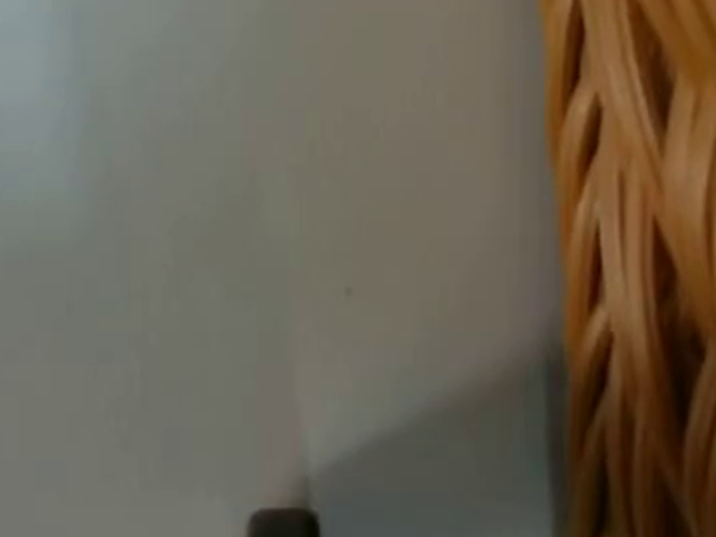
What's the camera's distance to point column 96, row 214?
Approx. 112 millimetres.

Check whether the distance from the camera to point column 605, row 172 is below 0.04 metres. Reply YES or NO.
NO.

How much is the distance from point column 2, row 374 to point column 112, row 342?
Approx. 11 millimetres.

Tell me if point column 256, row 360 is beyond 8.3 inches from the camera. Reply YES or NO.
NO.

